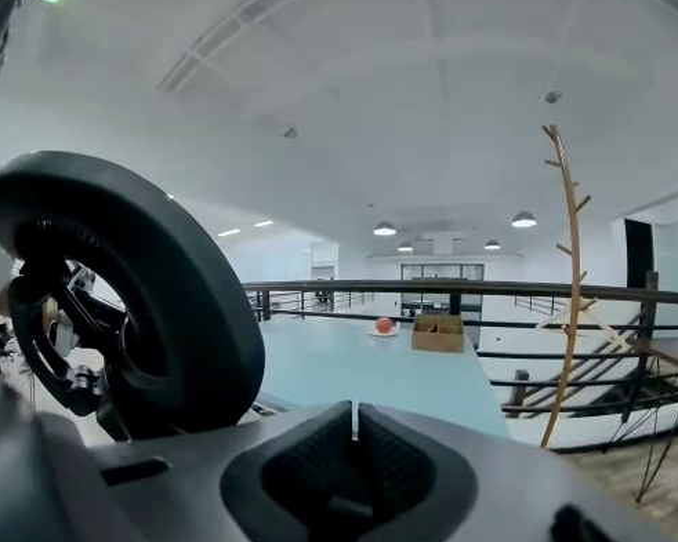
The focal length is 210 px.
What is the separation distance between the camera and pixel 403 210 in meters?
6.439

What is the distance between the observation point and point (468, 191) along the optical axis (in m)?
4.803

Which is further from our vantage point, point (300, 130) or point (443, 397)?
point (300, 130)

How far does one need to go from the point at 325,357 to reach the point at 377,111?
12.219 feet

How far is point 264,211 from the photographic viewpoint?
3.765m

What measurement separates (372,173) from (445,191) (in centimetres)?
202.1

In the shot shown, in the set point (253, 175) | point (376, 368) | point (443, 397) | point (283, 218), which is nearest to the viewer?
point (443, 397)

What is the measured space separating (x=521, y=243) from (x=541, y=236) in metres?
0.865

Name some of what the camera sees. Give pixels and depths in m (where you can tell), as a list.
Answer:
- wooden coat stand (575, 269)
- cardboard box (435, 333): 0.763 m

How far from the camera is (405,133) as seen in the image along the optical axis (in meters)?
3.369

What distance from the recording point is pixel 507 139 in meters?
2.866

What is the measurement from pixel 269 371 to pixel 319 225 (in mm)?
4951

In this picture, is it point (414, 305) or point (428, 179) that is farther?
point (414, 305)

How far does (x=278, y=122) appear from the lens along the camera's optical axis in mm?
3213

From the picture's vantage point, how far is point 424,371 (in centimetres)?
54.5

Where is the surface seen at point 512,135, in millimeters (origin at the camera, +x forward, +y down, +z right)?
(2725, -2524, 2973)

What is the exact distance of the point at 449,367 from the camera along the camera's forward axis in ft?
1.838

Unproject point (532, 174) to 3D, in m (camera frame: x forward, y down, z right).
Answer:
(3.443, -2.333, 4.208)
